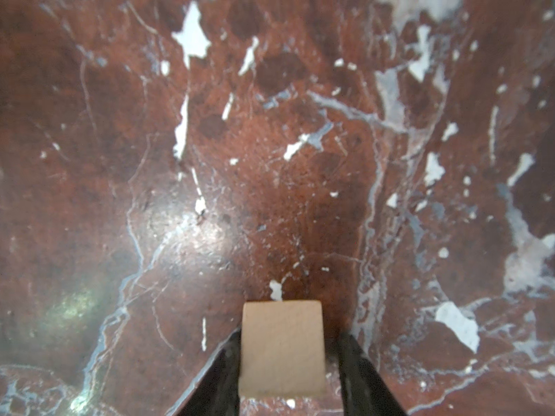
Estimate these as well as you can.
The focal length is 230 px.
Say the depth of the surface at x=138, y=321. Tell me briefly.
I'd estimate 98 millimeters.
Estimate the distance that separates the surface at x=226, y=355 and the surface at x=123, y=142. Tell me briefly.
Estimated: 74 millimeters.
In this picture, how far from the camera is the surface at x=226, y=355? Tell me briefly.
The camera is 79 millimeters from the surface at x=226, y=355.
